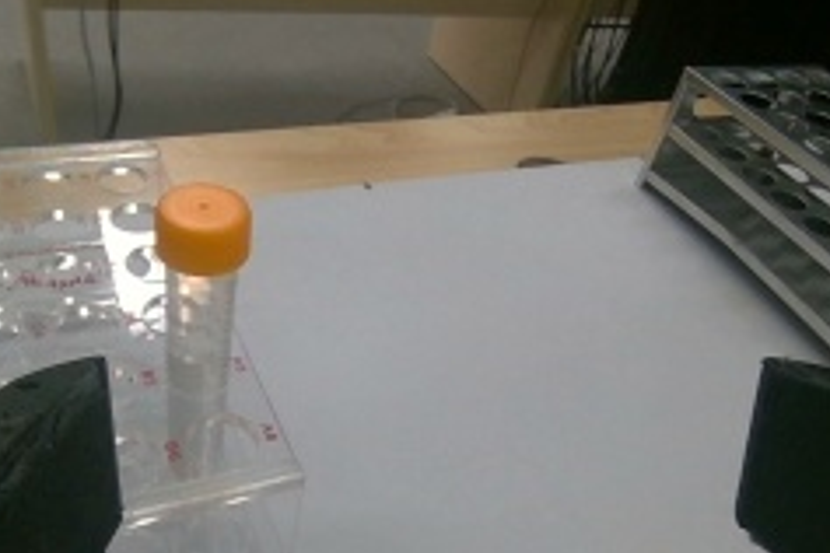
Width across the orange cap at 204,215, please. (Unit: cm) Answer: Around 2.0 centimetres
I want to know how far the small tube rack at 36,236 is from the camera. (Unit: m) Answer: Around 0.232 metres
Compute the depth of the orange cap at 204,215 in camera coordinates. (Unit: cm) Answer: Around 16.2 centimetres
